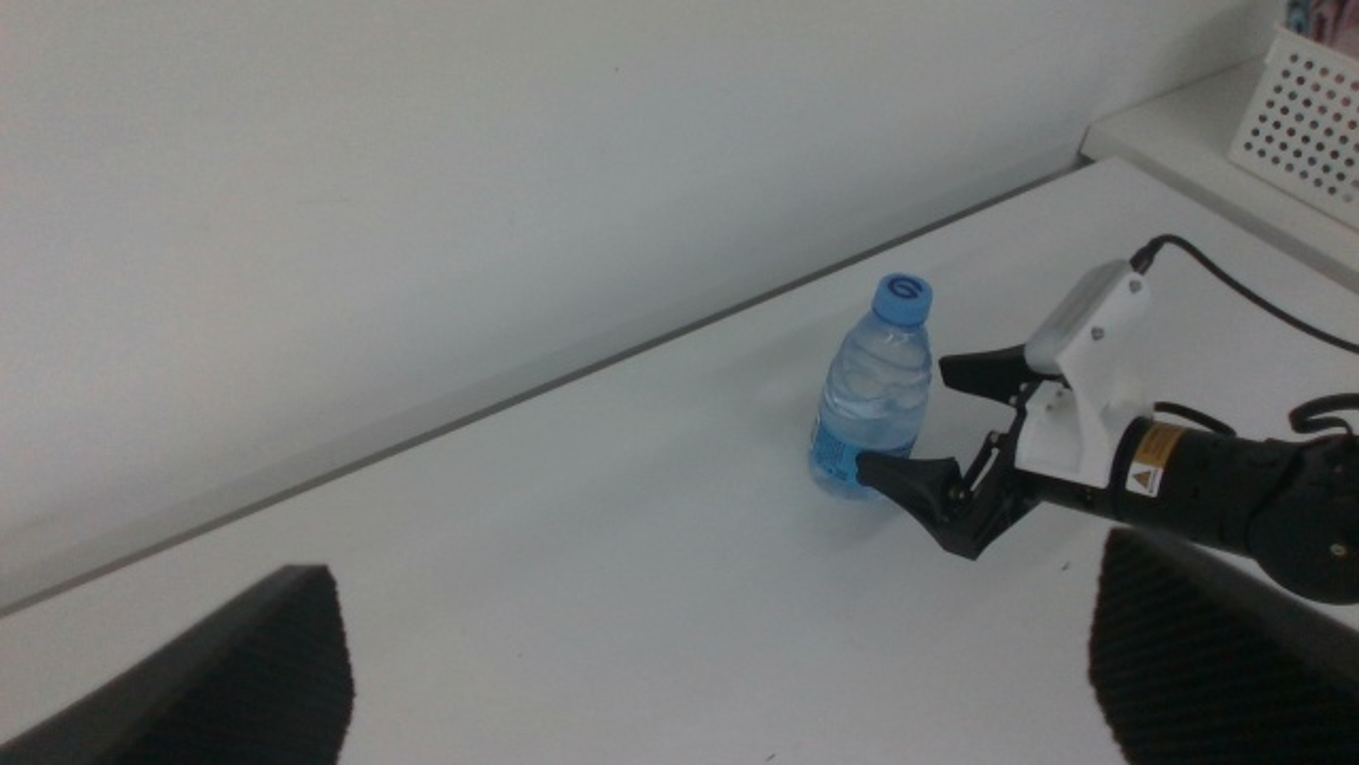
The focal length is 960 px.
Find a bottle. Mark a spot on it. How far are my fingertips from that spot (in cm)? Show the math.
Where the fingertips would meet: pixel (718, 619), depth ≈ 11.9 cm
Bottle: pixel (875, 394), depth ≈ 57.1 cm
Forward = object depth - fingertip depth = 57.1 - 11.9 = 45.2 cm
Right of the fingertips ≈ 10.8 cm
Down from the fingertips ≈ -2.5 cm
Distance = sqrt(forward^2 + right^2 + down^2) = sqrt(45.2^2 + 10.8^2 + (-2.5)^2) = 46.5 cm
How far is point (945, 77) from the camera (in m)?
0.804
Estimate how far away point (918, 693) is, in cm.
54.4
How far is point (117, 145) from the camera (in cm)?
47.3
